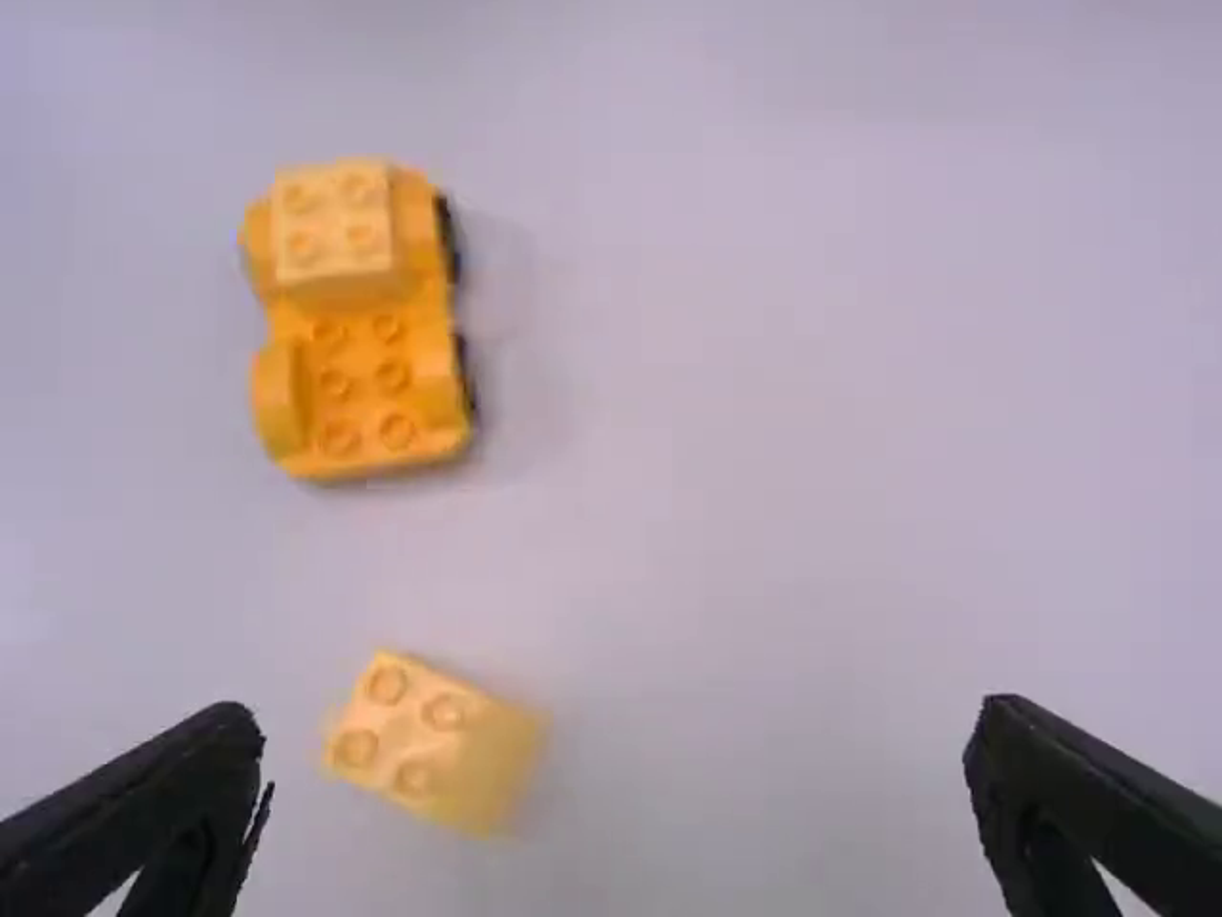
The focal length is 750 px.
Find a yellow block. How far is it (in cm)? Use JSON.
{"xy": [411, 740], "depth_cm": 17.5}
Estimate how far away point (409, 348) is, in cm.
20.9
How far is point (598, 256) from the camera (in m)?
0.246
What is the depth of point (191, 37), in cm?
27.2
